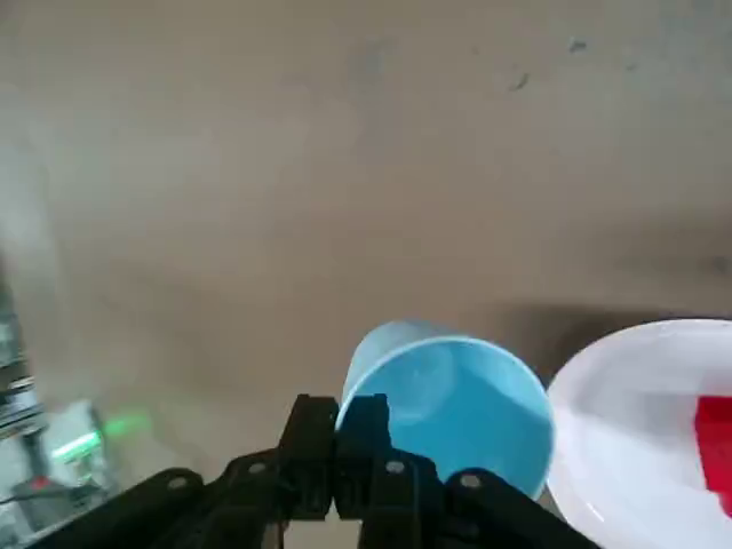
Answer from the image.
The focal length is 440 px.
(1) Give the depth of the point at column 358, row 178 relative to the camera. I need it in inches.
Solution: The depth is 14.3 in.
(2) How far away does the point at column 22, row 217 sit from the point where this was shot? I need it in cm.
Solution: Estimated at 112.2 cm.
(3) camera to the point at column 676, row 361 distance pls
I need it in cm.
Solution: Looks like 23.4 cm.
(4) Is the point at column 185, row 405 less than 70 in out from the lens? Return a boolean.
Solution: true
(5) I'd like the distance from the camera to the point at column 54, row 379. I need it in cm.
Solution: Somewhere near 130.4 cm.
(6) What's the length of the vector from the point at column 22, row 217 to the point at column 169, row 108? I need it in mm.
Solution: About 876 mm apart.
